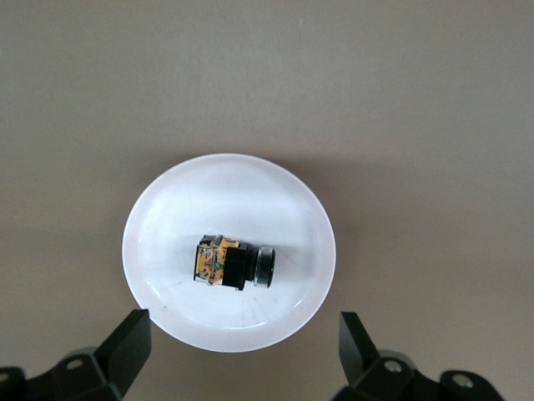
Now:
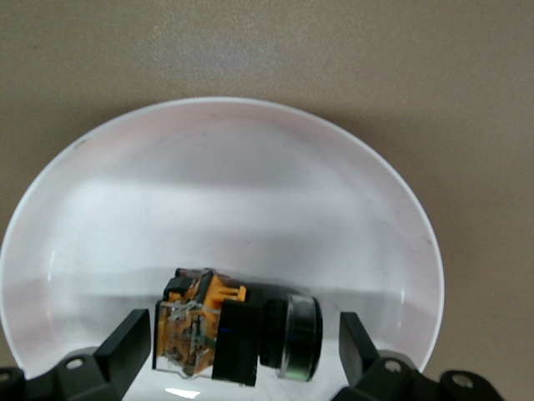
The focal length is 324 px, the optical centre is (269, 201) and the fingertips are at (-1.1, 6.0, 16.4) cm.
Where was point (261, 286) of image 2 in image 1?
[247, 242]
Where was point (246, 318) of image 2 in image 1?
[238, 254]
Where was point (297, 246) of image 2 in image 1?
[265, 223]
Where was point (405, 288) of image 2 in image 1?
[320, 246]
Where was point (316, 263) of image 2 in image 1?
[275, 231]
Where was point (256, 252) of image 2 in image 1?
[244, 226]
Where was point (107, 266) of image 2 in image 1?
[169, 233]
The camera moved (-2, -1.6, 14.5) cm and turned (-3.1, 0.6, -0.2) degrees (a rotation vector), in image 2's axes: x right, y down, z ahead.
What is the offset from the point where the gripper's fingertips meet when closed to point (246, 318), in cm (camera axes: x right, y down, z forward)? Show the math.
Same point in image 1: (238, 254)
Lens distortion: small
With the camera's turn undone = (238, 254) rotated by (3.1, -0.6, 0.2) degrees = (235, 236)
Shift in y = 236 - 318 = -82 px
Pixels from centre = 236 - 201 = 35 px
Depth = (focal length * move down - pixels from centre * move ahead) / shift = (324 * (-1.6) - 35 * 14.5) / (-82) = (-518.4 - 507.5) / (-82) = -1025.9 / (-82) = 12.5 cm
Right of the camera = (x - centre x) * depth / focal length = (246 - 269) * 12.5 / 324 = -0.9 cm
Down from the camera = (y - centre y) * depth / focal length = (318 - 201) * 12.5 / 324 = 4.5 cm
Offset = (right, down, depth) - fingertips = (-0.9, 4.5, 12.5) - (-1.1, 6.0, 16.4) = (0.2, -1.5, -3.9) cm
Would the fingertips close on that exact spot? no
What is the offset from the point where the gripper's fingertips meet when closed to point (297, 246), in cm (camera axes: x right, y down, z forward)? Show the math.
Same point in image 1: (265, 223)
Lens distortion: small
With the camera's turn undone = (265, 223) rotated by (3.1, -0.6, 0.2) degrees = (262, 205)
Shift in y = 205 - 246 = -41 px
Pixels from centre = 205 - 201 = 4 px
Depth = (focal length * move down - pixels from centre * move ahead) / shift = (324 * (-1.6) - 4 * 14.5) / (-41) = (-518.4 - 58) / (-41) = -576.4 / (-41) = 14.1 cm
Right of the camera = (x - centre x) * depth / focal length = (297 - 269) * 14.1 / 324 = 1.2 cm
Down from the camera = (y - centre y) * depth / focal length = (246 - 201) * 14.1 / 324 = 2.0 cm
Offset = (right, down, depth) - fingertips = (1.2, 2.0, 14.1) - (-1.1, 6.0, 16.4) = (2.3, -4.0, -2.3) cm
Would the fingertips close on that exact spot? no
